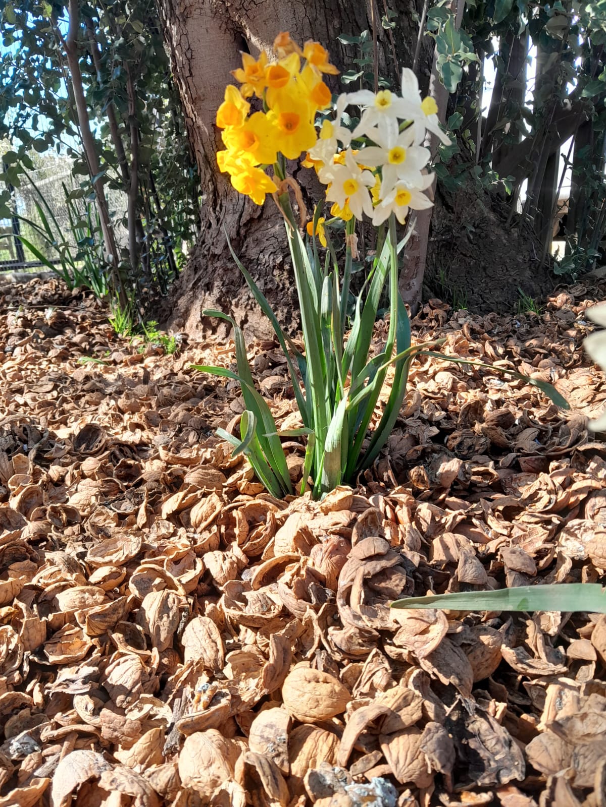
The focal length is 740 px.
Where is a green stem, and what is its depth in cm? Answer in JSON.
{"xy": [310, 338], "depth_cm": 56.6}
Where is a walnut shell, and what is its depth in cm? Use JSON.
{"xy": [313, 695], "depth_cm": 45.5}
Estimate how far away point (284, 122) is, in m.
0.45
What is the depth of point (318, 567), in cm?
53.0
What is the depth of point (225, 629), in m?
0.53
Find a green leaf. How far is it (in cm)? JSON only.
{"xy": [278, 333], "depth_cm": 63.4}
